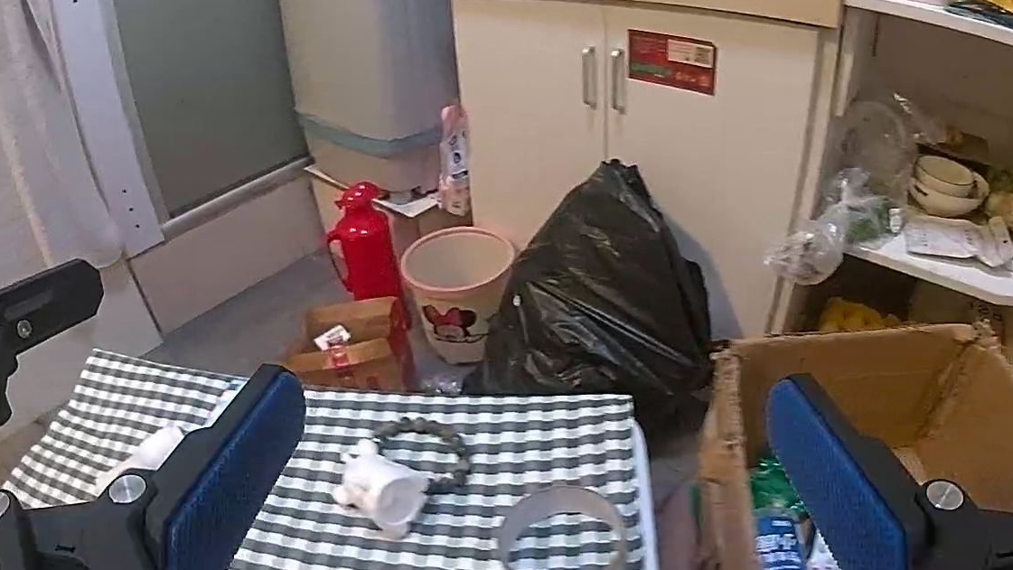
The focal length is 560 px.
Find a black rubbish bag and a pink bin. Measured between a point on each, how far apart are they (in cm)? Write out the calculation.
Black rubbish bag: at (594, 292), depth: about 88.8 cm
Pink bin: at (458, 292), depth: about 107.1 cm
Offset across the image: about 24.5 cm
Depth offset = 107.1 - 88.8 = 18.3 cm
Total distance = sqrt(offset across the image^2 + depth offset^2) = sqrt(24.5^2 + 18.3^2) = 30.6 cm
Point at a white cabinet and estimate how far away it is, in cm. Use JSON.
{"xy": [630, 111], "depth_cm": 88.4}
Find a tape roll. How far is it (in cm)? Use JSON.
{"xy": [562, 545], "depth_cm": 32.7}
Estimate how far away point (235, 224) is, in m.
1.386
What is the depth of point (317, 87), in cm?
127.5
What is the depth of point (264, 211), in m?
1.447
